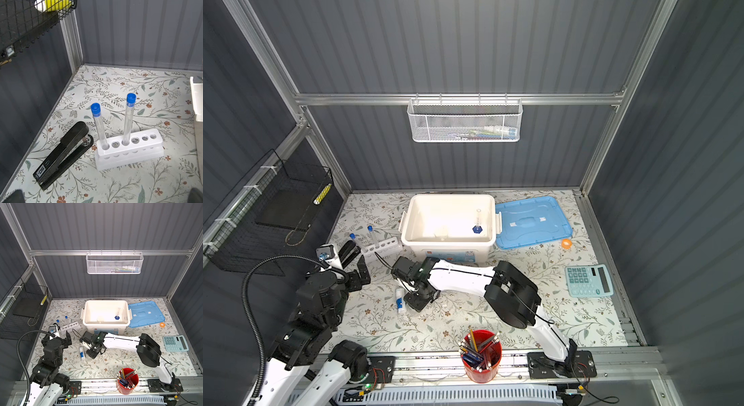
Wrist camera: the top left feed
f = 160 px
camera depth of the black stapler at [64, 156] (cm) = 35
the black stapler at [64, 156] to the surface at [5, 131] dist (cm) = 16
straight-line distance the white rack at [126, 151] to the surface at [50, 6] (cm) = 28
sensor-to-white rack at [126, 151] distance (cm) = 34
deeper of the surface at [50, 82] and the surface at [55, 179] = surface at [50, 82]
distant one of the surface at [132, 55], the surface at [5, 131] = surface at [132, 55]
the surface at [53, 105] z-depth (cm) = 58
